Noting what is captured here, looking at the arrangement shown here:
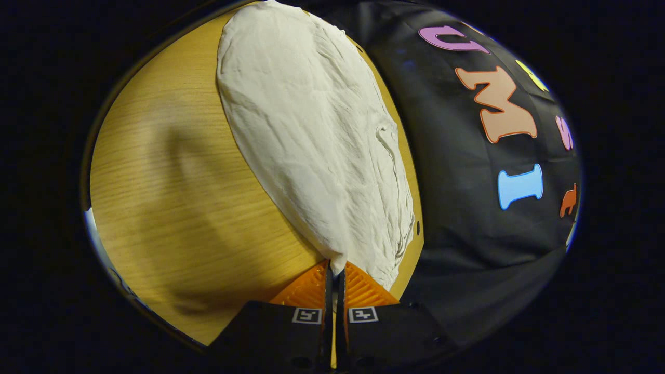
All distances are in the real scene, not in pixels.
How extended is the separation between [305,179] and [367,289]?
0.293 ft

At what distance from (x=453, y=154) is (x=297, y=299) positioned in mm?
684

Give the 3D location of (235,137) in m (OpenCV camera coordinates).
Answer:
(-0.055, -0.034, 0.078)

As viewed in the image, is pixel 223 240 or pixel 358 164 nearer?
pixel 223 240

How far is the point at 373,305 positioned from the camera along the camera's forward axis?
0.220 feet

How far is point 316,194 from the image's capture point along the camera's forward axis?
0.370 ft

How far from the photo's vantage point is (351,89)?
0.16 meters

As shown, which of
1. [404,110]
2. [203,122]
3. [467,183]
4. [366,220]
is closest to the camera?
[203,122]

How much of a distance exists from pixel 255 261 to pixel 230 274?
18 mm

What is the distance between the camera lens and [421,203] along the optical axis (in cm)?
62.9

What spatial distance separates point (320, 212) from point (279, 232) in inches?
1.24

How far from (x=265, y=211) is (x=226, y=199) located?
26mm

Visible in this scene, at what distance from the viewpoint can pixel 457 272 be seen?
554 mm

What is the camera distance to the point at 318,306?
0.07 metres

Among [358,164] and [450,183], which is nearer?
[358,164]

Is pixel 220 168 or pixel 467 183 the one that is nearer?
pixel 220 168

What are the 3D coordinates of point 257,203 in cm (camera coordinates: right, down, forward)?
(-4.3, 0.8, 8.8)

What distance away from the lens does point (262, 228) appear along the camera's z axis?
0.09m

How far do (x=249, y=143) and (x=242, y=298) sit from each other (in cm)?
10.1

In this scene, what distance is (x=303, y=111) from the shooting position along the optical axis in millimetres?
112

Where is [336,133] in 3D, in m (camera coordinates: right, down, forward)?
(0.003, -0.062, 0.147)

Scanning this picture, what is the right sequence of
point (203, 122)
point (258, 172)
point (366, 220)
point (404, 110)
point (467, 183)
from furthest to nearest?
point (404, 110)
point (467, 183)
point (366, 220)
point (258, 172)
point (203, 122)

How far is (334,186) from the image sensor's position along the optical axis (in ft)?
0.43
